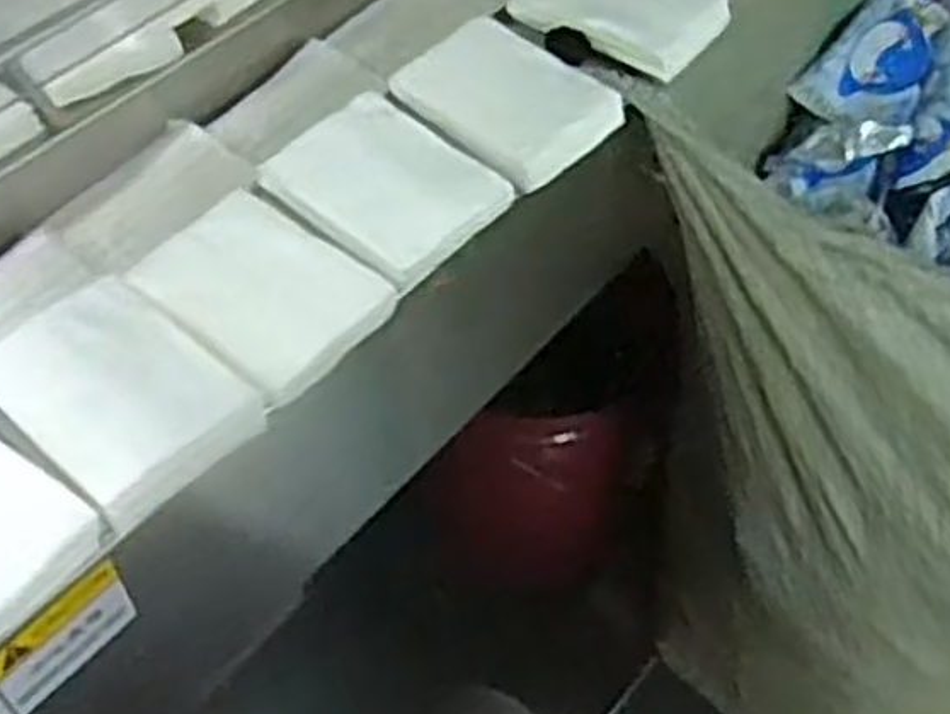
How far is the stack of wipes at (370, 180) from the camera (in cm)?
56.6
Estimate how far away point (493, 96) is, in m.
0.604
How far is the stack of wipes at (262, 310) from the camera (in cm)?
53.0
